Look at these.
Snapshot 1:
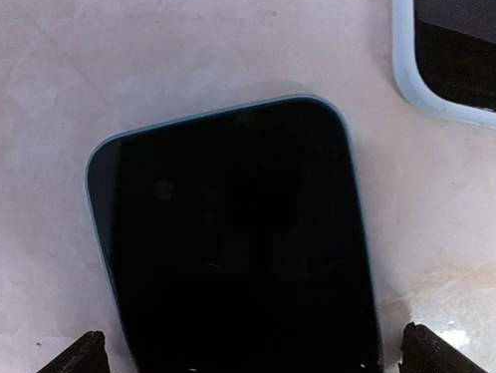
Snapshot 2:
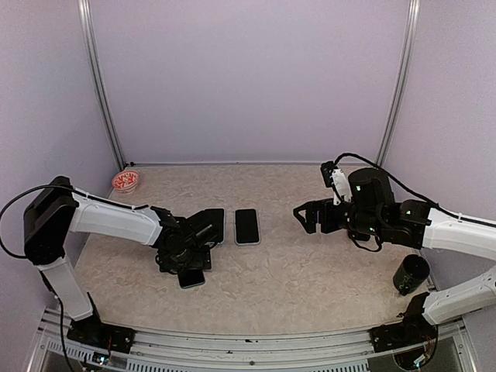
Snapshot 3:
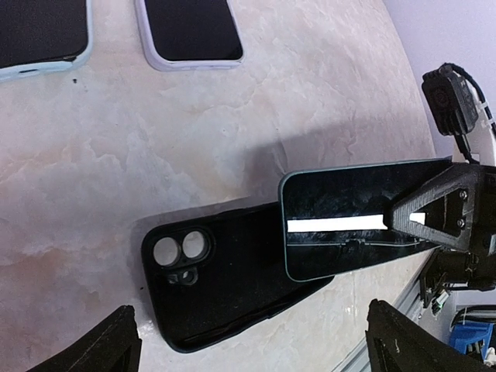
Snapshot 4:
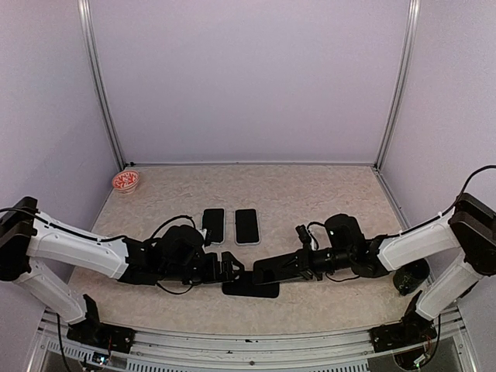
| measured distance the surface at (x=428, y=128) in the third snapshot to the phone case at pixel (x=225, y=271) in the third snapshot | 55.6cm |
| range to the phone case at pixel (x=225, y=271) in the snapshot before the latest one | 16.2cm |
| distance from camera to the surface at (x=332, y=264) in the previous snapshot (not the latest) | 16.5cm |
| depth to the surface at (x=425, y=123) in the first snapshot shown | 9.0cm |
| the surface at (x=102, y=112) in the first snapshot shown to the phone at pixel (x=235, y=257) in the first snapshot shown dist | 5.6cm |
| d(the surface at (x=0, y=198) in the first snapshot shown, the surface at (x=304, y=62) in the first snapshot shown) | 10.7cm |
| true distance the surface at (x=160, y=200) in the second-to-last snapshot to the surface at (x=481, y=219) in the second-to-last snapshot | 22.4cm |
